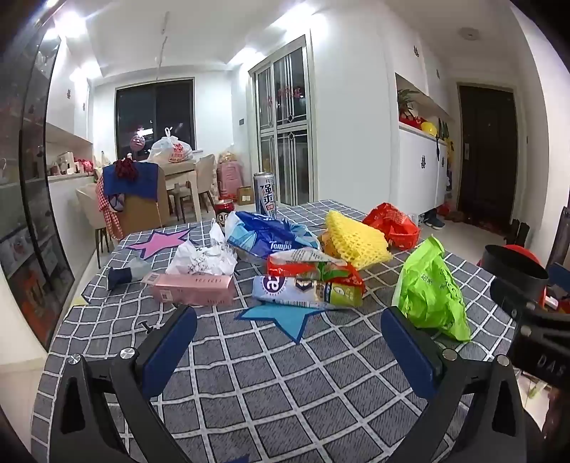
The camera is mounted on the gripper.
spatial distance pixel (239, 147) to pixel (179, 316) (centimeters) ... 373.1
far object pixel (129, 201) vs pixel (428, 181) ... pixel (428, 181)
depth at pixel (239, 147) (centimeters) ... 335.9
